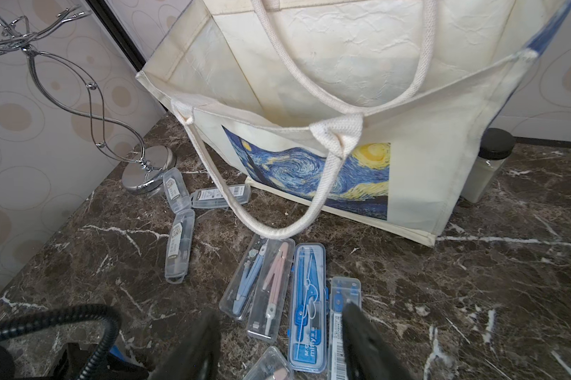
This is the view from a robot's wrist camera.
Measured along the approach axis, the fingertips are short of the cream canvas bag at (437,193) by 157 millimeters.
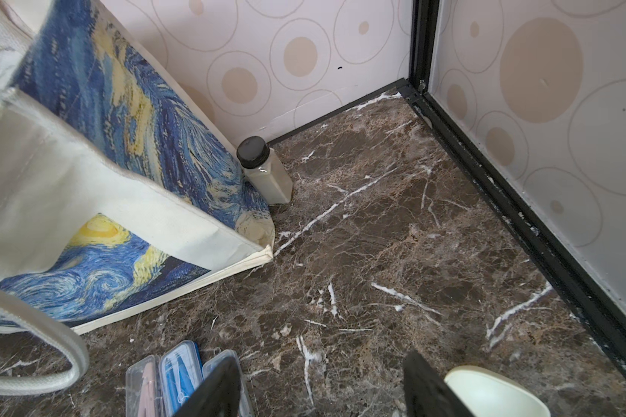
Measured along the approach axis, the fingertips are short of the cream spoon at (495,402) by 71 millimeters.
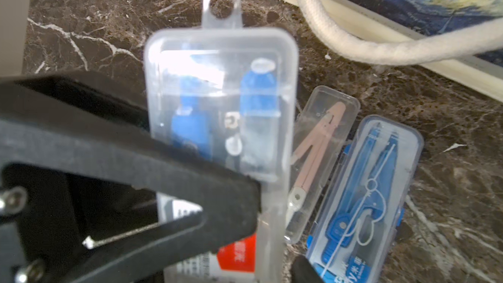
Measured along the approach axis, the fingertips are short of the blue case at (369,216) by 87 millimeters.
